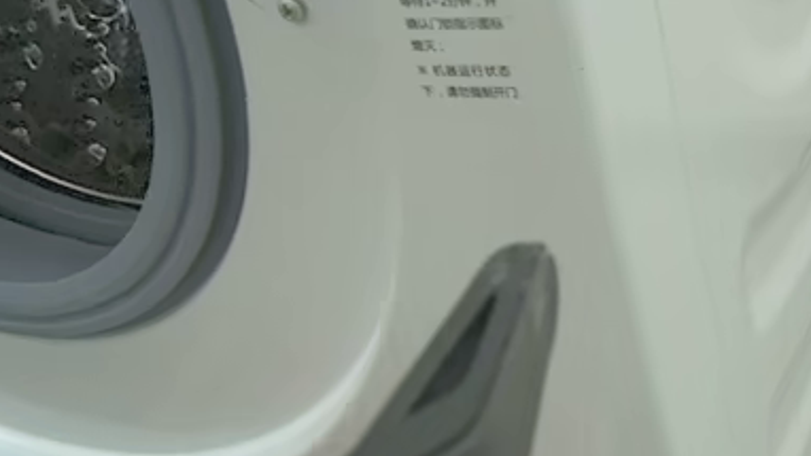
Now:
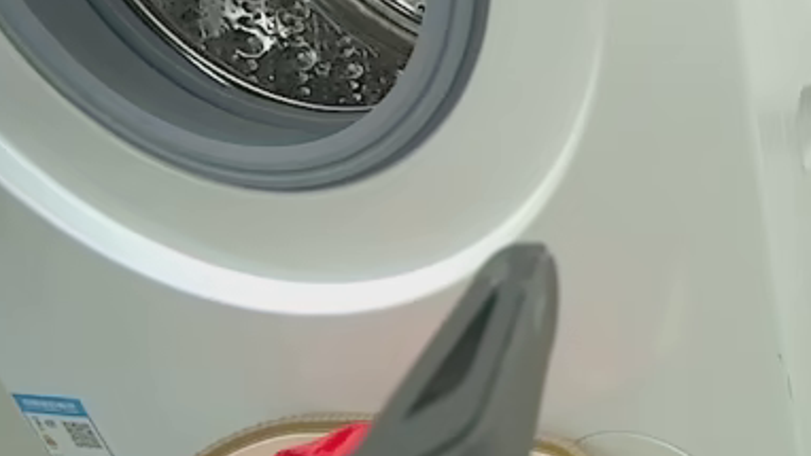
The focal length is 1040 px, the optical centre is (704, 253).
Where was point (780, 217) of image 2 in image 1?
[700, 425]
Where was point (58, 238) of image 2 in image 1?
out of view
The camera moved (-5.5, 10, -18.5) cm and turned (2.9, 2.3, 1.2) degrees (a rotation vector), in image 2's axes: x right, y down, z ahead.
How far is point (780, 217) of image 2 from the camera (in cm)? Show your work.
Same point in image 1: (700, 425)
Lens distortion: small
With the camera's turn undone = (700, 425) rotated by (-2.9, -2.3, -1.2) degrees = (662, 480)
Disparity in y = 480 - 217 = 263 px
Pixels from centre = 480 - 253 = 227 px
Depth = (focal length × move down - pixels from centre × move ahead) / disparity = (1040 × 10 - 227 × (-18.5)) / 263 = (10400 - (-4199.5)) / 263 = 14599.5 / 263 = 55.5 cm
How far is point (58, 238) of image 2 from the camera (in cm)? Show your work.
Same point in image 1: out of view, so can't triangulate
Depth by eye ≈ 64.5 cm
